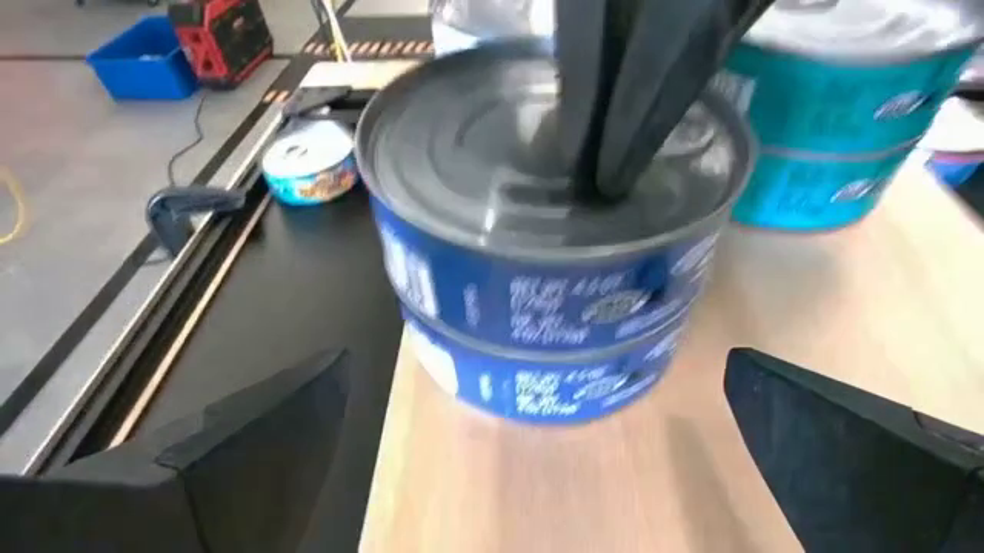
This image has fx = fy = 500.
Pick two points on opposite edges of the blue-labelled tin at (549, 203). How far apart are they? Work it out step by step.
Physical size ≈ 7.4 cm
Opposite edges: (358, 148), (712, 251)
Size in pixels = √((712 − 358)² + (251 − 148)²) = 369 px
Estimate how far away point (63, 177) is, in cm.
191.8
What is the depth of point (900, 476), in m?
0.066
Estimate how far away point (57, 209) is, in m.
1.784
